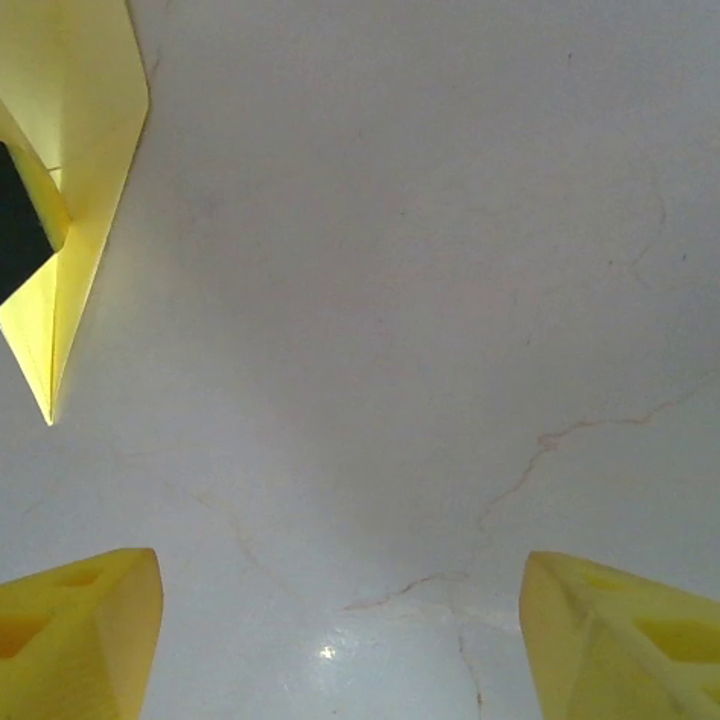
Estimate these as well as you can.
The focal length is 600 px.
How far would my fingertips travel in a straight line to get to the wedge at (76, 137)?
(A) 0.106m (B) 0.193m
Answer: B
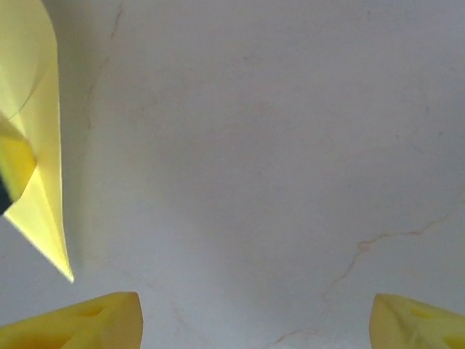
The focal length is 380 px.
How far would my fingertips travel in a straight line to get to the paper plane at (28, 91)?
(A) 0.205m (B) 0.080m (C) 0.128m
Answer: A
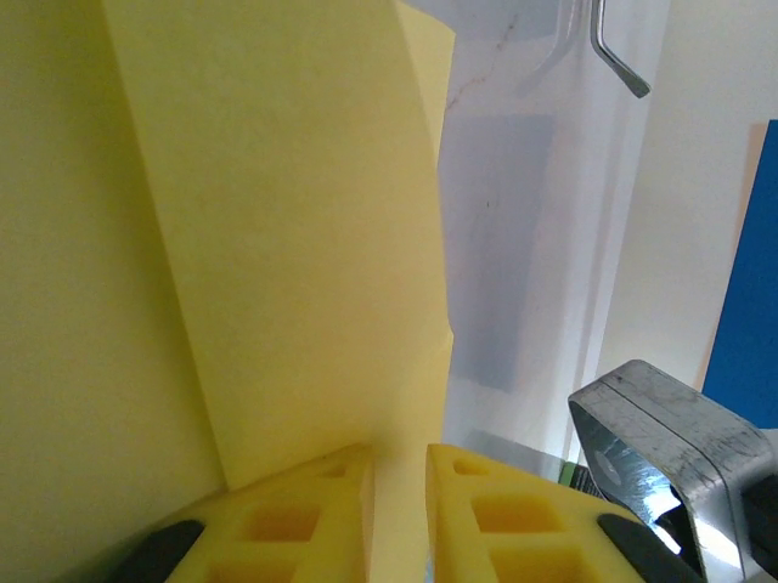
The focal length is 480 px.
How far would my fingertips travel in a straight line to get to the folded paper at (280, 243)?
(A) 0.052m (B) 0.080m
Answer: A
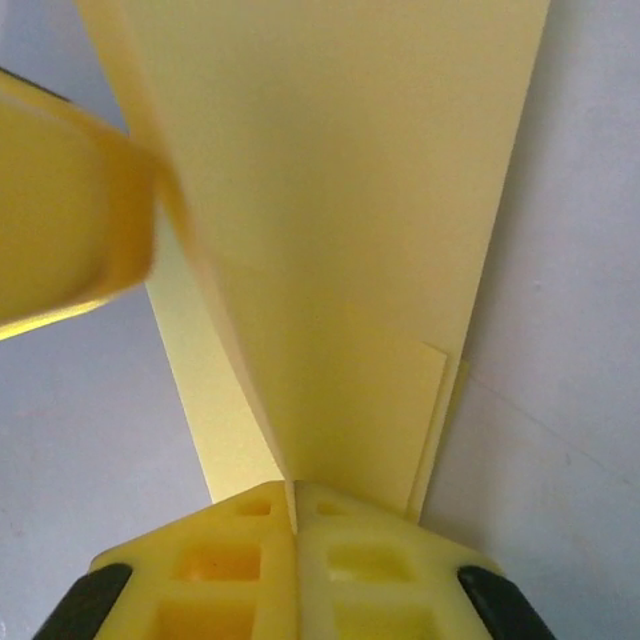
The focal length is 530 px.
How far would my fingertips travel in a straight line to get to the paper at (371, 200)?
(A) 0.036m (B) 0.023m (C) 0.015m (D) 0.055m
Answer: D
